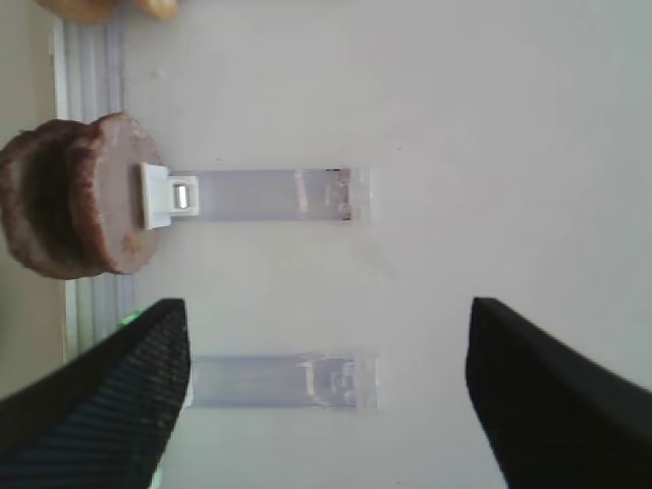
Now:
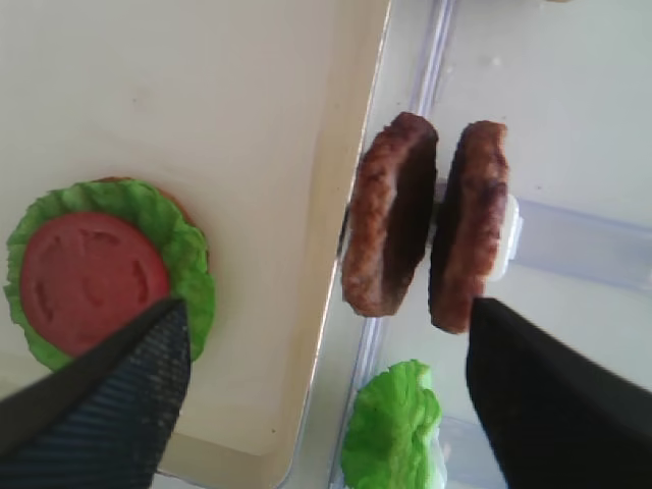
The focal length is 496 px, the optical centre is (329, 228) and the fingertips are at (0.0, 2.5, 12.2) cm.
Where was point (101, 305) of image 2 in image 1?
out of view
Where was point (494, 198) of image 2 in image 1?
[80, 160]
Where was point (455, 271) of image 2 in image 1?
[76, 220]
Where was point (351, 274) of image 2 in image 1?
[11, 242]
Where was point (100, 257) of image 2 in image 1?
out of view
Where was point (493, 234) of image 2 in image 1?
[85, 185]
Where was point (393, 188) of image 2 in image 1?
[18, 171]
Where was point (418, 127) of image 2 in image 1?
[58, 128]
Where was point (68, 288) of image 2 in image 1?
out of view
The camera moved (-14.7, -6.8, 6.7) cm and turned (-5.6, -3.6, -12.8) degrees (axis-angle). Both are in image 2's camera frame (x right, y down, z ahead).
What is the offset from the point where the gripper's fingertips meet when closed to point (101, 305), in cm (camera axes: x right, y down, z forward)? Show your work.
Same point in image 1: out of view, so can't triangulate
Estimated depth ≈ 26.8 cm
Right of the camera = (x − centre x) × depth / focal length = (101 − 329) × 26.8 / 496 = -12.3 cm
Down from the camera = (y − centre y) × depth / focal length = (305 − 228) × 26.8 / 496 = 4.2 cm
Offset = (right, down, depth) − fingertips = (-12.3, 4.2, 26.8) − (0.0, 2.5, 12.2) = (-12.3, 1.7, 14.6) cm
Is that point where the fingertips would close? no
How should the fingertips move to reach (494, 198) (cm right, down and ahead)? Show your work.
Same point in image 1: (80, 160)
Lens distortion: small
Without the rotation = (80, 160) rotated by (5.6, 3.6, 12.8) degrees = (139, 63)
Disparity in x = 139 − 494 = -355 px
Pixels from centre = 139 − 329 = -190 px
Depth = (focal length × move right − pixels from centre × move ahead) / disparity = (496 × (-14.7) − (-190) × 6.7) / (-355) = (-7291.2 − (-1273)) / (-355) = -6018.2 / (-355) = 17.0 cm
Right of the camera = (x − centre x) × depth / focal length = (494 − 329) × 17.0 / 496 = 5.7 cm
Down from the camera = (y − centre y) × depth / focal length = (198 − 228) × 17.0 / 496 = -1.0 cm
Offset = (right, down, depth) − fingertips = (5.7, -1.0, 17.0) − (0.0, 2.5, 12.2) = (5.7, -3.5, 4.8) cm
Is that point where the fingertips would close? no
